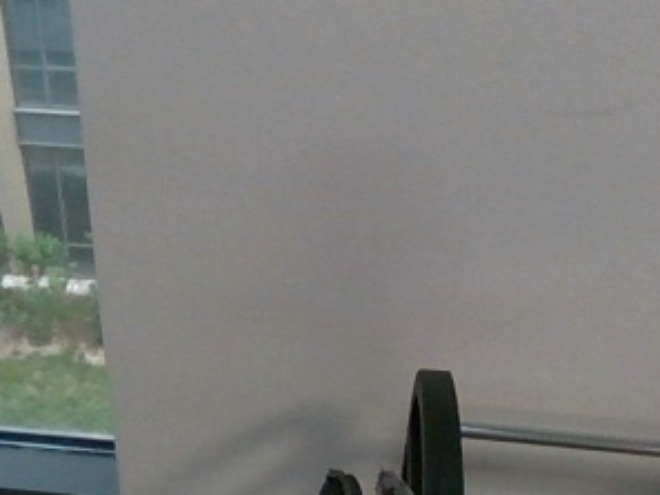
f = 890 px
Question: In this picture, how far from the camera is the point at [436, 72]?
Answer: 442 millimetres

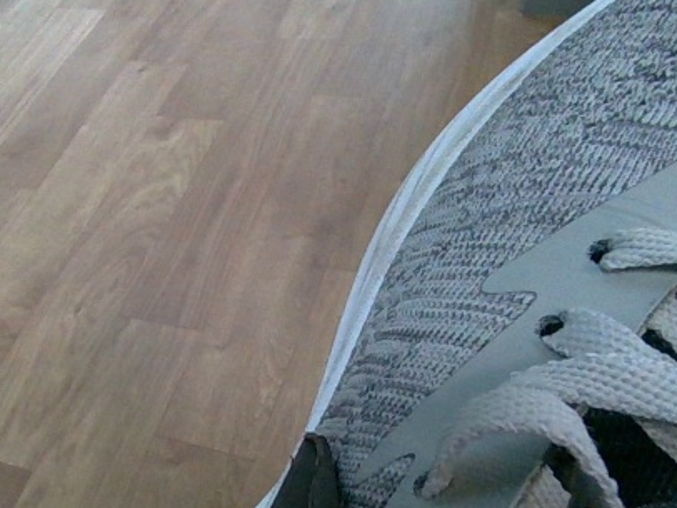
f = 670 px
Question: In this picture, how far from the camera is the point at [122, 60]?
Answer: 1046 millimetres

